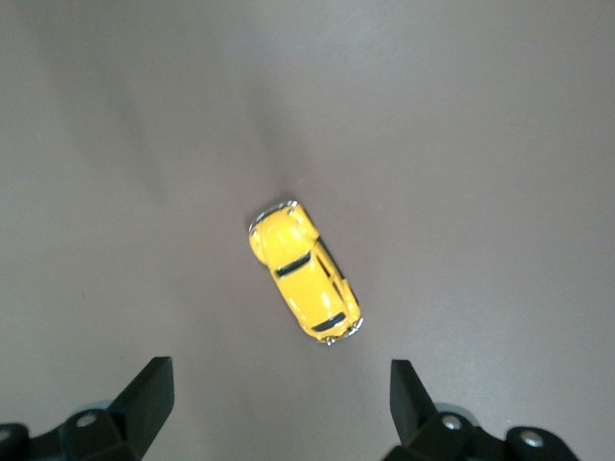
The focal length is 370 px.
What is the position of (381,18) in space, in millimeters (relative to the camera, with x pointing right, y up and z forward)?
(48, 144, 250)

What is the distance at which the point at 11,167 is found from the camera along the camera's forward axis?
0.897 feet

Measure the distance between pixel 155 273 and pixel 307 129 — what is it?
0.16 m

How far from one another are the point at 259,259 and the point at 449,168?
0.490 ft

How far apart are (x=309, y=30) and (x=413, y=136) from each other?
0.10 metres

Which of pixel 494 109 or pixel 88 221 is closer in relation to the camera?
pixel 494 109

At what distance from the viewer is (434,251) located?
0.908 feet

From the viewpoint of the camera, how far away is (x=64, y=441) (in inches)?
3.83

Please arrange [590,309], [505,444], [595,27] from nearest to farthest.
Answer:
[505,444] → [595,27] → [590,309]

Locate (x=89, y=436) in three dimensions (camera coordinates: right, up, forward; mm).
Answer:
(-59, -55, 99)

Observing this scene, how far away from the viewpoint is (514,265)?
10.89 inches

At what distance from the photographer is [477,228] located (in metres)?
0.27

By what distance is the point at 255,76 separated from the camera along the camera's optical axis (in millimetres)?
258

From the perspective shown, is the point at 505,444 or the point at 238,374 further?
the point at 238,374

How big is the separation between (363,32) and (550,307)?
0.804ft

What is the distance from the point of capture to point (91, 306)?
29.0cm

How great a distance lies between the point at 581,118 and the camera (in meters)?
0.26

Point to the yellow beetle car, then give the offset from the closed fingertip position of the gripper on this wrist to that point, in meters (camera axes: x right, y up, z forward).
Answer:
[307, 273], offset (0.009, 0.032, 0.084)
